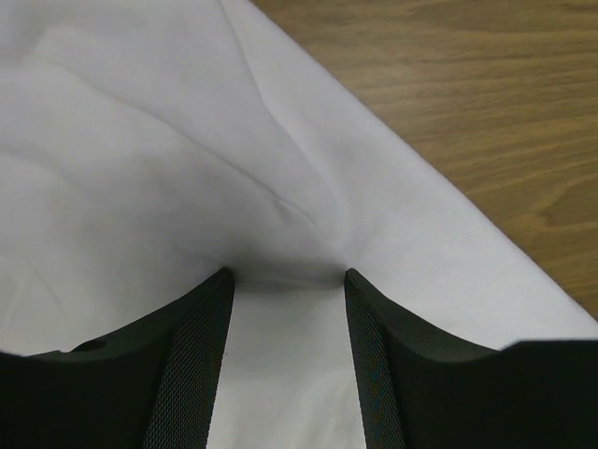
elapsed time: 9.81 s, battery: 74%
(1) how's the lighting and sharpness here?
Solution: dim and a bit blurry
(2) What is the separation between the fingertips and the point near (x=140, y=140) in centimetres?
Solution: Around 7.3 centimeters
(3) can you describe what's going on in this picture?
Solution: two dark, ribbed gripper fingers are reaching in from the bottom and touching or hovering right over a piece of white fabric. the fabric has a few soft creases and lies on a brown wood-grain surface, which shows at the upper right.
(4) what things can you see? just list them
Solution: white fabric, brown wood-grain surface, two black gripper fingers
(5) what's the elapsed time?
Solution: 9.81 s
